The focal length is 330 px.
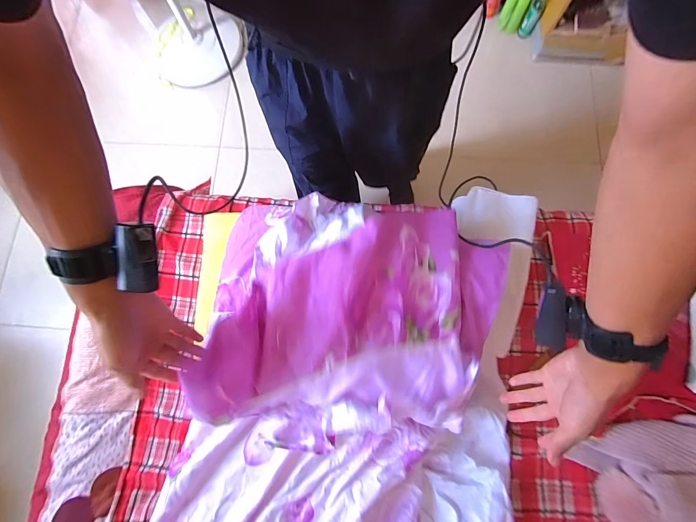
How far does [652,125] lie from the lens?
20.1 cm

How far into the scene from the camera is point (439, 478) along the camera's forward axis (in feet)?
2.145

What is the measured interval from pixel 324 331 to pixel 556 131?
5.076 feet

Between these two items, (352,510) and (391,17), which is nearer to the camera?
(391,17)

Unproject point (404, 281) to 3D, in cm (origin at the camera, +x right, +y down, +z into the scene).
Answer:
(8.9, 3.2, 51.9)

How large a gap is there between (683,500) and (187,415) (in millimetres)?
950

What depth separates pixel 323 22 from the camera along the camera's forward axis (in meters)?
0.299

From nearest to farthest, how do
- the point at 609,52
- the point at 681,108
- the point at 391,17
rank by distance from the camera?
the point at 681,108
the point at 391,17
the point at 609,52

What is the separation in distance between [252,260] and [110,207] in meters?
0.297

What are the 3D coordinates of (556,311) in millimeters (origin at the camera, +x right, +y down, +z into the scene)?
(216, 52, 338)

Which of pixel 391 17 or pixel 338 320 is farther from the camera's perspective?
pixel 338 320

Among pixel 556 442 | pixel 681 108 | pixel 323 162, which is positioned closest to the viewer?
pixel 681 108

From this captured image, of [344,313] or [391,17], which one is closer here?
[391,17]

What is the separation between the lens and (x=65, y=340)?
150.5 centimetres

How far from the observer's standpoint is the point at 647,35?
174mm

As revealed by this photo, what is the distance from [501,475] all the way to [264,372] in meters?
0.519

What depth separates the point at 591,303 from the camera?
312 mm

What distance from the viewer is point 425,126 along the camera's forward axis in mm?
648

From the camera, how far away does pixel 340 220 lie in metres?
0.587

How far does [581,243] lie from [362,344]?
0.583 meters

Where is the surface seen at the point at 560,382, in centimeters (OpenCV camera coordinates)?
(24.9, 14.2, 38.0)

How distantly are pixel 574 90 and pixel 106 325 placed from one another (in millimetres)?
1865

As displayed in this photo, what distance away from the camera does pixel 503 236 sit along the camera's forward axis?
690 millimetres
